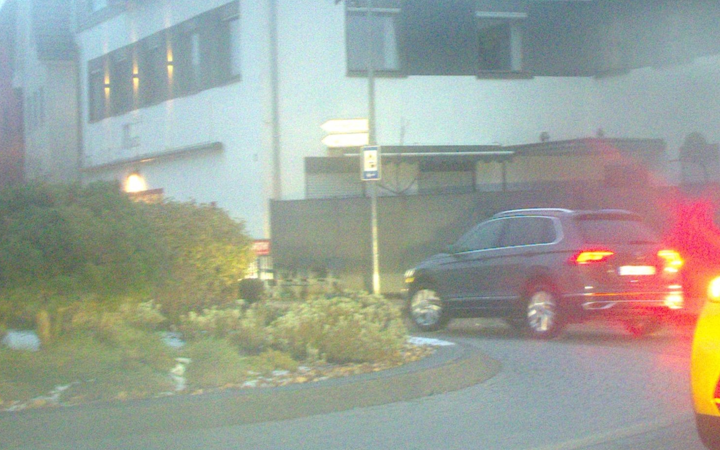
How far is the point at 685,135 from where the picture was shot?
34442mm

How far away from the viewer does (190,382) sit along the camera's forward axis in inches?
447

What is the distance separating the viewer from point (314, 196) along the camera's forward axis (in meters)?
34.5

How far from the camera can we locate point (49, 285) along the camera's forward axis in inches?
439

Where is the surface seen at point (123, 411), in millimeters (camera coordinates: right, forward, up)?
(-1432, 10138, -1120)

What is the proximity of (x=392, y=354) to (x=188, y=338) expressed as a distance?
165cm

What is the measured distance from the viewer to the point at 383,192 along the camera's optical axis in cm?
3170

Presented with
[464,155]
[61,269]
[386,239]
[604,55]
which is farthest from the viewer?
[604,55]

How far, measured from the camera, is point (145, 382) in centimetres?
1083

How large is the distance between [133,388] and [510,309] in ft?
37.9

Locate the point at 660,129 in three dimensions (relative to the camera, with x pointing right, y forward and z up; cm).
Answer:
(631, 3533, 200)

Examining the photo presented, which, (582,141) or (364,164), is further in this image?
(582,141)

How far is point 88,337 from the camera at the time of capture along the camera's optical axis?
11.6 metres

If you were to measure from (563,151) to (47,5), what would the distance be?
2641cm

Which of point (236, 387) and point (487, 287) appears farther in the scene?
point (487, 287)

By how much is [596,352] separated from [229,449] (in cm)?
805

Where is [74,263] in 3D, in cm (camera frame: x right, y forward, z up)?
(-194, 1134, -26)

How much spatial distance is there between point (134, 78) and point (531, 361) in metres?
30.5

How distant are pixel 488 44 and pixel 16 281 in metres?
25.3

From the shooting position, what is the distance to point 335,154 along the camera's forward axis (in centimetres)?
3469

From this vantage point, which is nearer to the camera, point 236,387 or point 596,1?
point 236,387

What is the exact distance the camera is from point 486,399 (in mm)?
12069

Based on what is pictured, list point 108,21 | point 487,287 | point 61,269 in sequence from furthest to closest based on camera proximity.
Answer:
point 108,21, point 487,287, point 61,269
